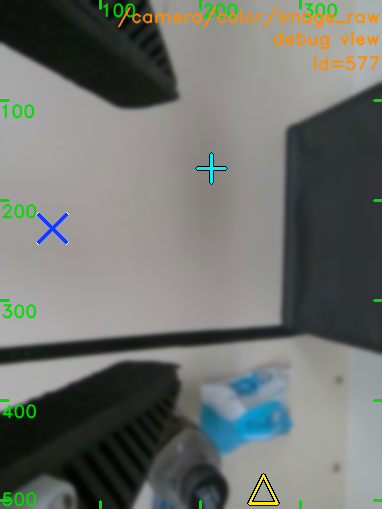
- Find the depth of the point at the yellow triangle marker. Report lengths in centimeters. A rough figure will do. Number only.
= 53
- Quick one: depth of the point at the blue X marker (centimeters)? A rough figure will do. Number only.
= 40
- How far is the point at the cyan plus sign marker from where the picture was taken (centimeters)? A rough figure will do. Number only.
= 48
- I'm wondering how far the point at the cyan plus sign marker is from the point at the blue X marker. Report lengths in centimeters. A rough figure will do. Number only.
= 21
